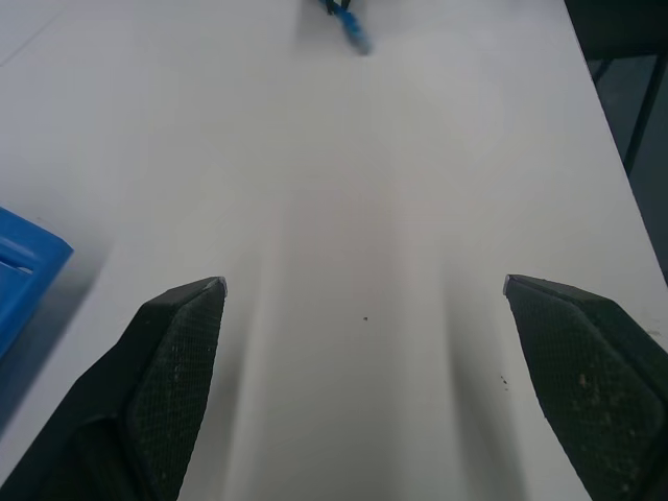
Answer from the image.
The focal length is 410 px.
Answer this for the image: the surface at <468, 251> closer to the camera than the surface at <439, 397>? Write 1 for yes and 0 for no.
0
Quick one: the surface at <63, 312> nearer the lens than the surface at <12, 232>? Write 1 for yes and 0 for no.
0
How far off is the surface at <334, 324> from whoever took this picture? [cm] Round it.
16 centimetres
